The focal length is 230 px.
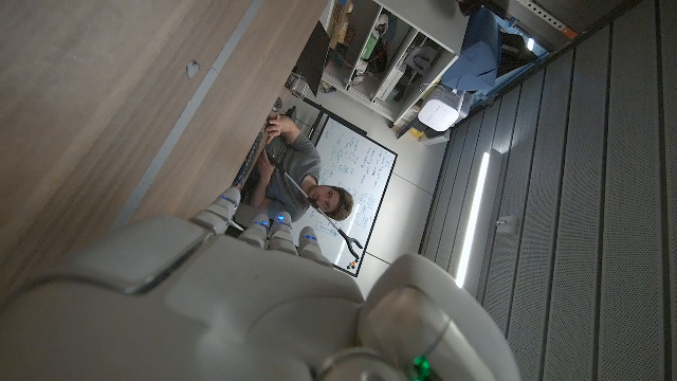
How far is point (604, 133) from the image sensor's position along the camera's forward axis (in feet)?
4.31

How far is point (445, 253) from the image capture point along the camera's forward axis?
2.12 meters

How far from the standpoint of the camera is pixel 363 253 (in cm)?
208.7

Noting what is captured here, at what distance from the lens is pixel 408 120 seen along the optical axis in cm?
256.0

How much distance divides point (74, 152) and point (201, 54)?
0.432 ft

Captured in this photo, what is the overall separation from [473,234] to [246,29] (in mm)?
1926

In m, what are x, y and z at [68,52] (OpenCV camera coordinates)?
(-0.139, -0.069, 0.123)

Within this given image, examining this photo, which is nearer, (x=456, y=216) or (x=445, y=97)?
(x=445, y=97)

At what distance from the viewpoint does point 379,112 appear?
8.239ft

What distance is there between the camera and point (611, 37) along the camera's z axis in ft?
4.97

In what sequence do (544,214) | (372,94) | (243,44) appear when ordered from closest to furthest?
(243,44)
(544,214)
(372,94)

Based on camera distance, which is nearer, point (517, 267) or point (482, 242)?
point (517, 267)

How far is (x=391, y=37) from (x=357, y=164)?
44.36 inches

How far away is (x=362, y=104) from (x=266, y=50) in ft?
8.35

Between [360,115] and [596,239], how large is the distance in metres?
2.13

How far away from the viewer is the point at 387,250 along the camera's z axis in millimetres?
2447

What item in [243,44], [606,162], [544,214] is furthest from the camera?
[544,214]

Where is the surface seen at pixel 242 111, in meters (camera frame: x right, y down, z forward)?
(-0.147, -0.126, 0.378)

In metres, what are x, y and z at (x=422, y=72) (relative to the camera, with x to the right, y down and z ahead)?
(0.813, -1.050, 2.151)

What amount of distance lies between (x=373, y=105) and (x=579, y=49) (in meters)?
1.57

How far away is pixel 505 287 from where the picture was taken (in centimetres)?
148.7

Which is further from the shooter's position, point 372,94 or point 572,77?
point 372,94

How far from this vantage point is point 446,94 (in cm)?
199.7
